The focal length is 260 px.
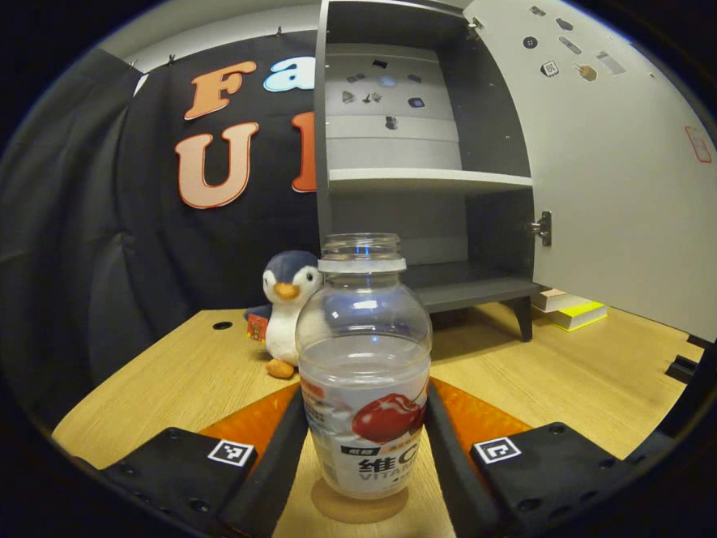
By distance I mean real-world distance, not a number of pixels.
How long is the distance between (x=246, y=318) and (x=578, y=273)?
1.793 ft

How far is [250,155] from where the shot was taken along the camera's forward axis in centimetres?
70.7

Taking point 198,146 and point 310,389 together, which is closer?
point 310,389

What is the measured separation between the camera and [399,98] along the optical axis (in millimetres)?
558

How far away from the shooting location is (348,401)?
92mm

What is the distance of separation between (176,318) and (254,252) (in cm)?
45.2

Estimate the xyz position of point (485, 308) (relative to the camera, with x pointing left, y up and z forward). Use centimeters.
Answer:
(-33.2, -11.7, 61.2)

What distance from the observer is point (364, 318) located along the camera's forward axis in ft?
0.336

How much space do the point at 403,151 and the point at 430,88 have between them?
278 mm

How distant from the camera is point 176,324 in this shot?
0.792 meters

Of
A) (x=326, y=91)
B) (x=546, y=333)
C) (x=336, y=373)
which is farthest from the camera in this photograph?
(x=326, y=91)

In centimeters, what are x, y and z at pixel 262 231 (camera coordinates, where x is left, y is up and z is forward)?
(29.7, 13.2, 75.9)

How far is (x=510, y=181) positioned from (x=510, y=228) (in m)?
0.134

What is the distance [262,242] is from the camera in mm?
766

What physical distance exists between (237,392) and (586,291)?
1.817 ft

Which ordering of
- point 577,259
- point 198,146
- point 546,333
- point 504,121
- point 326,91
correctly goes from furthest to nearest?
point 198,146
point 326,91
point 546,333
point 504,121
point 577,259

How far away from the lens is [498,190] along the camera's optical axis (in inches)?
16.47

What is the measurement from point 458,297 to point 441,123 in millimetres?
546

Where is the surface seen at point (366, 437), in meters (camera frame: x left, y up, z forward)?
(-0.003, -0.085, 0.093)

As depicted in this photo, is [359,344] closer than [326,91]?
Yes

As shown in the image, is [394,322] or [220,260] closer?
[394,322]

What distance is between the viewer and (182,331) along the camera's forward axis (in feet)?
1.858

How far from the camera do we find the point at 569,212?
0.280 m
